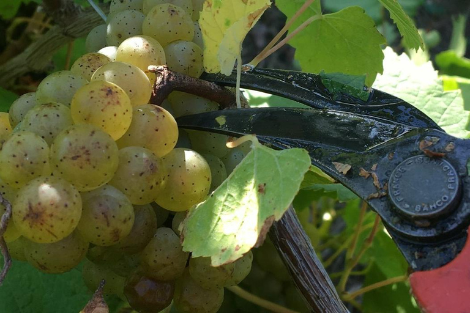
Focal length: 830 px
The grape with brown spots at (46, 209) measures 16 millimeters across.
